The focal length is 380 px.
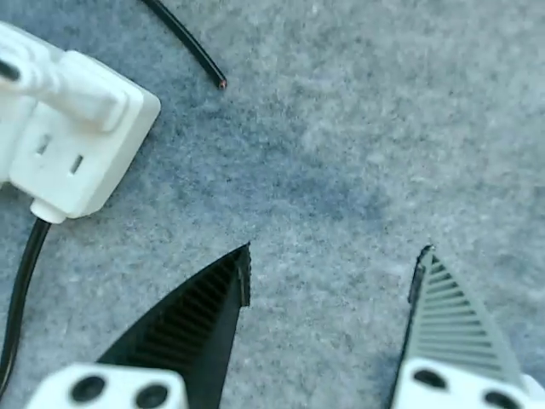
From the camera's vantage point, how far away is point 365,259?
6.80 inches

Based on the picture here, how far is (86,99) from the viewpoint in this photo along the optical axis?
15.4 cm

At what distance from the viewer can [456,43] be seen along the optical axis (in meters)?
0.168

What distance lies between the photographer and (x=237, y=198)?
17.4cm

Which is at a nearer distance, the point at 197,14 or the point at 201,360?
the point at 201,360

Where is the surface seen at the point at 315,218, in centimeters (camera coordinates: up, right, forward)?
(-0.5, 2.0, 17.3)

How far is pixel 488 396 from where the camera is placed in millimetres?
71

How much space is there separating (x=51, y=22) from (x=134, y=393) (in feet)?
0.567

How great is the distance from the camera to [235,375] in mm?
176

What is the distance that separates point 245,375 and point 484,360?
0.118m

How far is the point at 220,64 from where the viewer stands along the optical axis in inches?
6.79

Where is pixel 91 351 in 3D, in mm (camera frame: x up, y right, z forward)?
(-67, -83, 179)

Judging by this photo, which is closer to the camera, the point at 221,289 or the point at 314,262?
the point at 221,289

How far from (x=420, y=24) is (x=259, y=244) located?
119mm

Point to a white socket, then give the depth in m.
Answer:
(72,149), 0.162 m

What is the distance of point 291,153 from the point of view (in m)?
0.174

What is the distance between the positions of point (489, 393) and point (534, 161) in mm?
135

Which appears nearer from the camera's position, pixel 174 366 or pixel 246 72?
pixel 174 366
